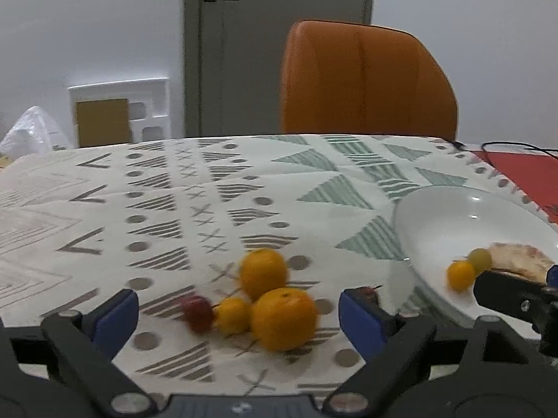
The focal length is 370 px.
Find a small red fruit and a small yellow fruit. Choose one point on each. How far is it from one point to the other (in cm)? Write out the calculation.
Small red fruit: at (196, 312), depth ≈ 23.2 cm
Small yellow fruit: at (233, 314), depth ≈ 23.1 cm
Gap across the image ≈ 2.4 cm
Depth gap = 23.2 - 23.1 = 0.1 cm
Straight-line distance = √(gap across the image² + depth gap²) = √(2.4² + 0.1²) = 2.4 cm
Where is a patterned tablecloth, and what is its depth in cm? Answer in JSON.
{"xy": [54, 222], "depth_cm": 33.1}
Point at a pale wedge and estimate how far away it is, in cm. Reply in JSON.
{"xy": [516, 257], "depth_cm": 27.3}
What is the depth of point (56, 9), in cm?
131.2
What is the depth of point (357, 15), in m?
1.564
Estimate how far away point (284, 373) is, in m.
0.212
